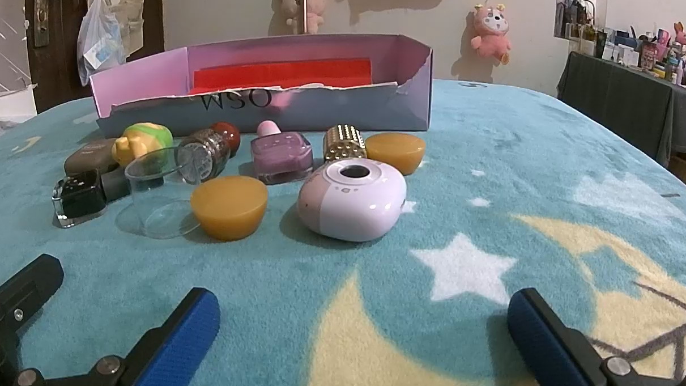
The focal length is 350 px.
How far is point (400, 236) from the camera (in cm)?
15.4
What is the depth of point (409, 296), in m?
0.121
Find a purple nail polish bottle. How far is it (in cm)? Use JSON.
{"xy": [282, 155], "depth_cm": 19.8}
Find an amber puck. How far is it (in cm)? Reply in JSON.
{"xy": [228, 207], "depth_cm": 14.6}
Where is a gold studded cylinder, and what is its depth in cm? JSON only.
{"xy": [344, 143], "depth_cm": 19.7}
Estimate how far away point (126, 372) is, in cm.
6.0
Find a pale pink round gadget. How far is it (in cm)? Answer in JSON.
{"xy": [353, 200], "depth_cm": 14.1}
